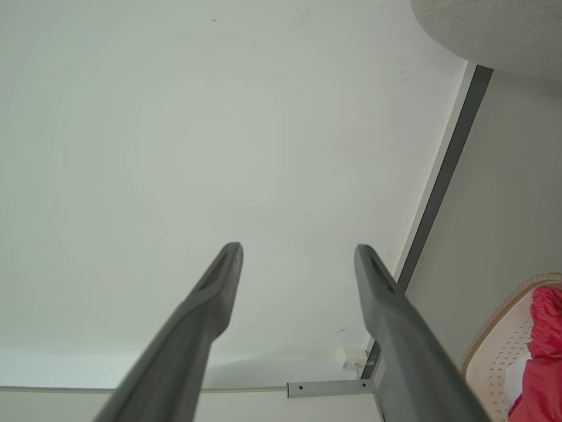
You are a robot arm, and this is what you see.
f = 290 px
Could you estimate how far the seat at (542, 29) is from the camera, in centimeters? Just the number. 19.7
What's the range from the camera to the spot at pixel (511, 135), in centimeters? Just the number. 55.0
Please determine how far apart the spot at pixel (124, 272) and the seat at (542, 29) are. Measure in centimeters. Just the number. 94.2
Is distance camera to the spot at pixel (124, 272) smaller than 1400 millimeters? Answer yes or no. Yes.
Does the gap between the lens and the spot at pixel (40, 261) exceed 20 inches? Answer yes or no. Yes.
